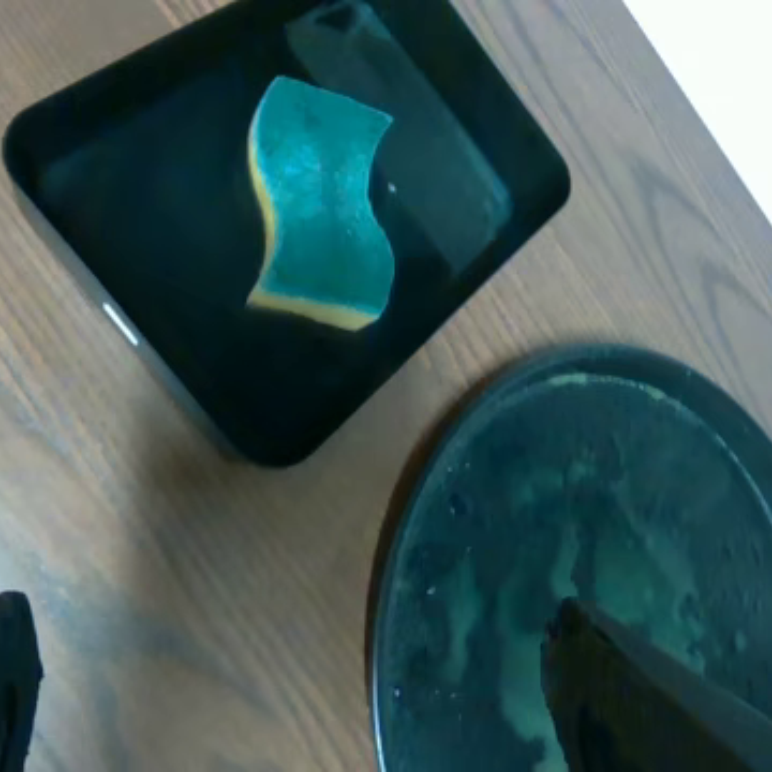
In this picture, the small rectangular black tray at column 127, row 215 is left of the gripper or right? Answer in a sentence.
With the gripper as reference, the small rectangular black tray at column 127, row 215 sits to the left.
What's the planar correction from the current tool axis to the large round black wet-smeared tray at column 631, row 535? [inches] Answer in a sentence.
To line the gripper up with the large round black wet-smeared tray at column 631, row 535 in its own frame, it should move 7.9 in right and 7.4 in down.
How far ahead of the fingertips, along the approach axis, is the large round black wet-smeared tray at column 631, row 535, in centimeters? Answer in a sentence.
Depth-wise, along the approach, the large round black wet-smeared tray at column 631, row 535 lies in front of the fingers by 26.2 cm.
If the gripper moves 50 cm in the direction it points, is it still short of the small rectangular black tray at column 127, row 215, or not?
no
